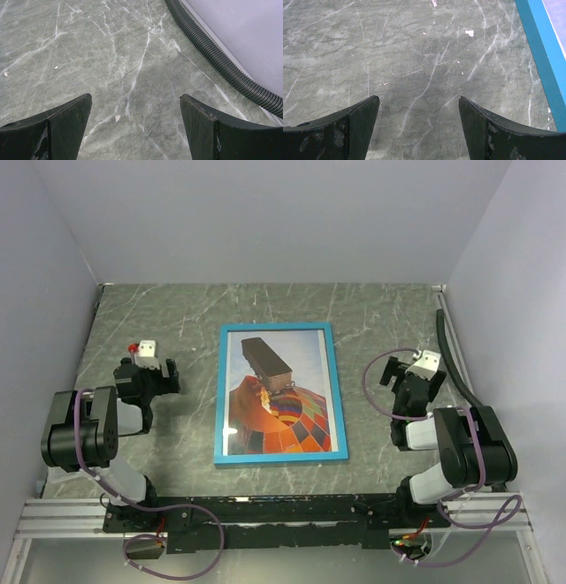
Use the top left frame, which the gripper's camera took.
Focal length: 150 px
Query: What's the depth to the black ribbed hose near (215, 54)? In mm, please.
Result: 240 millimeters.
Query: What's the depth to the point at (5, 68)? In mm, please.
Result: 246 millimeters.
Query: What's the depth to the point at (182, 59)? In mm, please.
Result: 262 millimeters.
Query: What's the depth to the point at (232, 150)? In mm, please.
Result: 65 millimeters.
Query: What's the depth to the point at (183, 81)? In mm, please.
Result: 240 millimeters.
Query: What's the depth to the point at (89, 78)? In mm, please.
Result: 240 millimeters.
